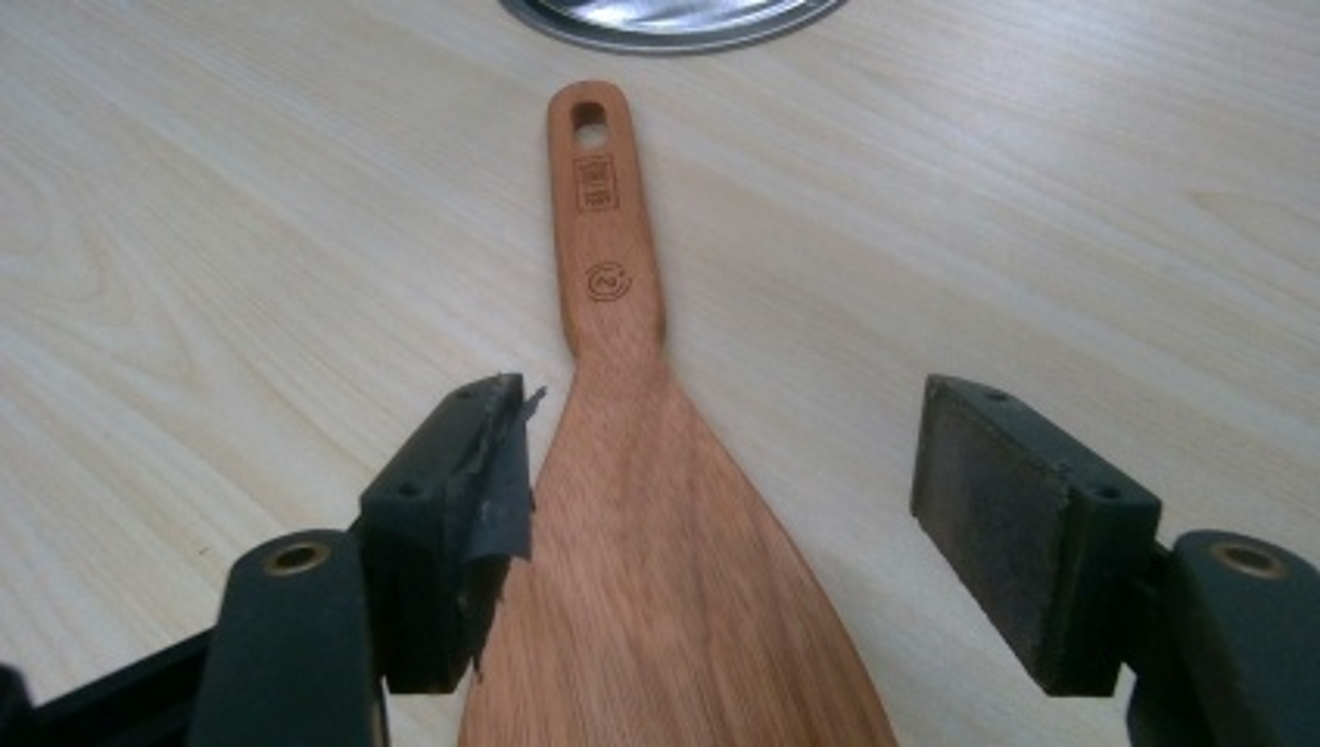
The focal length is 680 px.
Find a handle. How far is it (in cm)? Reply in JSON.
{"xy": [611, 303], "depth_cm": 15.8}
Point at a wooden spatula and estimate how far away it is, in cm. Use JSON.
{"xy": [670, 645], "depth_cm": 12.4}
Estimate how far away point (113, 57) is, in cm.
23.8
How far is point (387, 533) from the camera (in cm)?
6.5
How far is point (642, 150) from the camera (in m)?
0.20
